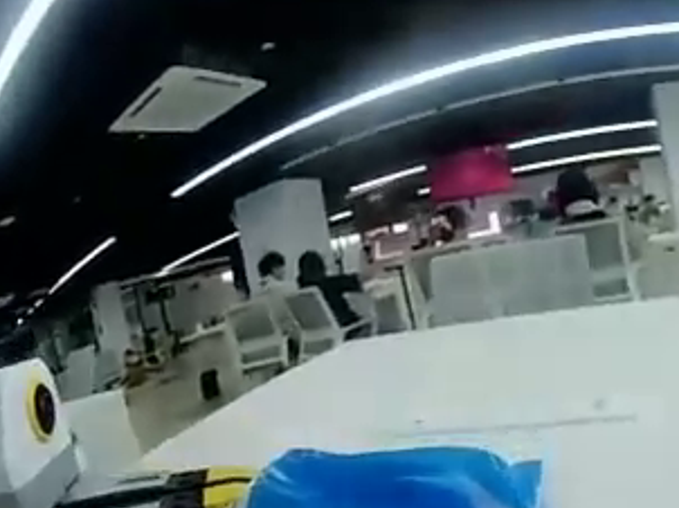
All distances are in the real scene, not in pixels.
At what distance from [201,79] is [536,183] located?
144.17 inches

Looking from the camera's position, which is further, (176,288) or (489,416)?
(176,288)

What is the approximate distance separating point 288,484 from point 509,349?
63.0cm

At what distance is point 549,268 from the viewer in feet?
3.97

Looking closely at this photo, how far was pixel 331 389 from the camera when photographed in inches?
31.02

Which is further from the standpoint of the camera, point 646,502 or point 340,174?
point 340,174

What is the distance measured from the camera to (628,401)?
39.2 centimetres

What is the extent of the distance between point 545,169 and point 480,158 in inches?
78.23

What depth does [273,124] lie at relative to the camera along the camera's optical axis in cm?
455.8

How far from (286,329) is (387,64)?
2324 mm

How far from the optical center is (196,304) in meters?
5.60

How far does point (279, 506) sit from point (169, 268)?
5939mm

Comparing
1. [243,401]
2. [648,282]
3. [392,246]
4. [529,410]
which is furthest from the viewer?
[392,246]

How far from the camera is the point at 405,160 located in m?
5.32

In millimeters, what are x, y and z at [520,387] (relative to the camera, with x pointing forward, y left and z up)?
(525, -215, -160)

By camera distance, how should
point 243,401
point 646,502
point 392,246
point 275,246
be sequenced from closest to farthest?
point 646,502 → point 243,401 → point 392,246 → point 275,246

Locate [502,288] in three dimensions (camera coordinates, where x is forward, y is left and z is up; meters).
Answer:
(1.276, -0.453, -0.094)

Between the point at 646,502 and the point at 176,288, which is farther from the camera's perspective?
the point at 176,288

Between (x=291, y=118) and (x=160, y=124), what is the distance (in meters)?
1.30

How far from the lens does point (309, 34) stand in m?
3.36

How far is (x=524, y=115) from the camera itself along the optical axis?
16.345 ft

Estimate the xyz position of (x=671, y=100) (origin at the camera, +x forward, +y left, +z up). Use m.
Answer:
(4.319, -3.446, 2.005)

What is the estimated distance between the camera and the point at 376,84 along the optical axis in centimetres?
415.1
